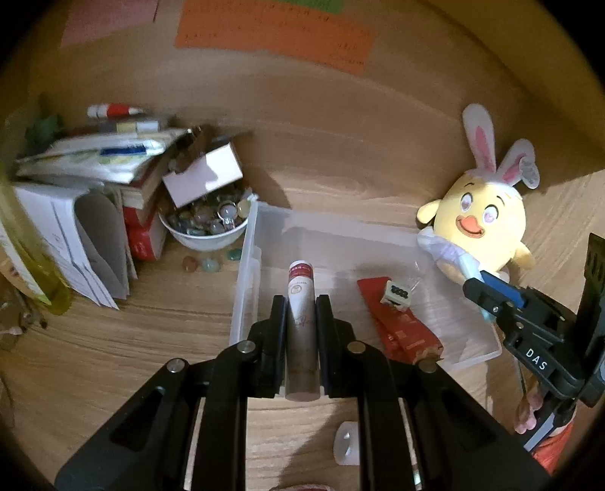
What's the range from the camera to the small white die-like cube near <395, 293>? Use cm. 24.7
The red packet near <401, 325> or the slim red-capped tube near <301, 302>: which one is nearer the camera? slim red-capped tube
Do you think the point at <177, 269> or the point at <152, 142> is closer to the camera? point at <152, 142>
